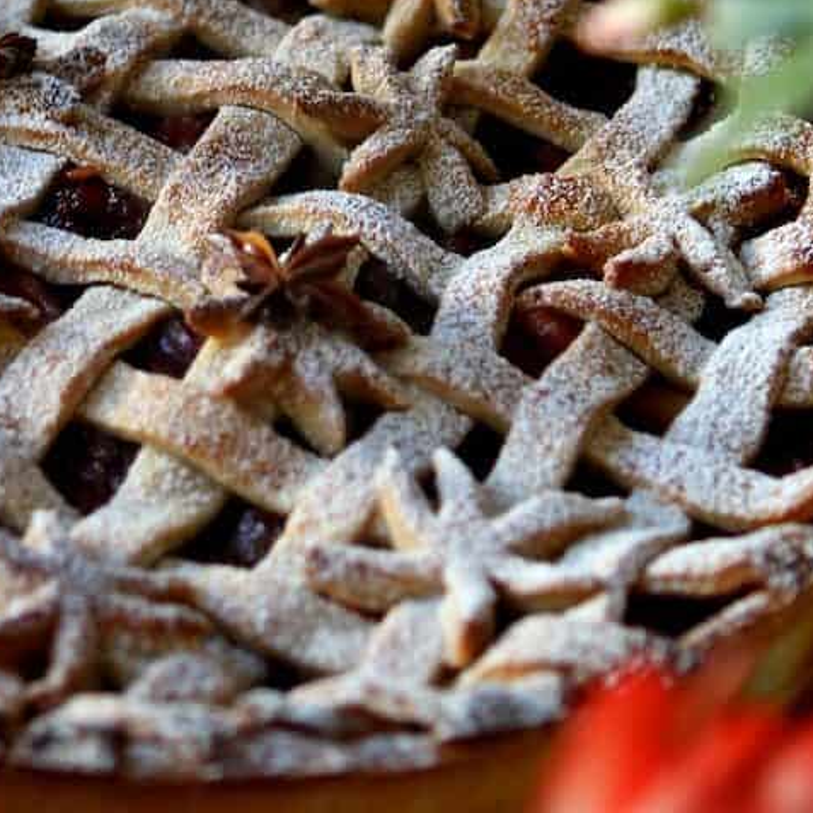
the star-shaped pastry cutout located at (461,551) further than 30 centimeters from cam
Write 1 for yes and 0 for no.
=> 1
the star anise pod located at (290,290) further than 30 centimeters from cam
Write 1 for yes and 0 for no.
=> 1
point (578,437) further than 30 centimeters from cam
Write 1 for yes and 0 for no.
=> 1
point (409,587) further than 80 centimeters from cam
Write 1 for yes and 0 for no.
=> 0
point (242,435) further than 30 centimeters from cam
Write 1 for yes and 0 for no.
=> 1
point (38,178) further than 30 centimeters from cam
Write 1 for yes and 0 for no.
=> 1
